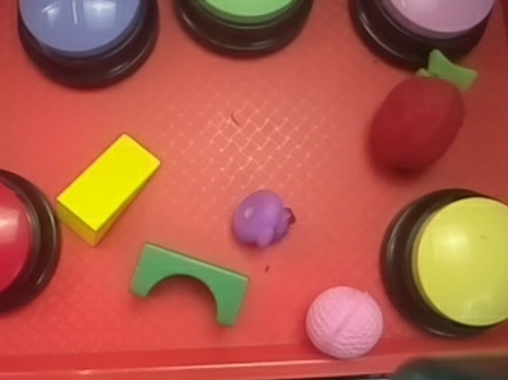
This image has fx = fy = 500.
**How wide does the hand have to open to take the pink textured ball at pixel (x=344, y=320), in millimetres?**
42 mm

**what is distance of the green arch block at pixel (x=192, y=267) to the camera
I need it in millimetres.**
271 mm

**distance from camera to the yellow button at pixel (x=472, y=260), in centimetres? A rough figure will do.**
26 cm

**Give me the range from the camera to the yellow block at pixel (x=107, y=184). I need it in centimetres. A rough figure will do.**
29 cm

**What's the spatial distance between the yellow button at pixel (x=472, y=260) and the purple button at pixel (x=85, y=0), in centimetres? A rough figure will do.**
26 cm

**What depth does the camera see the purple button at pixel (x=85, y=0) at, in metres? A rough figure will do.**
0.27 m

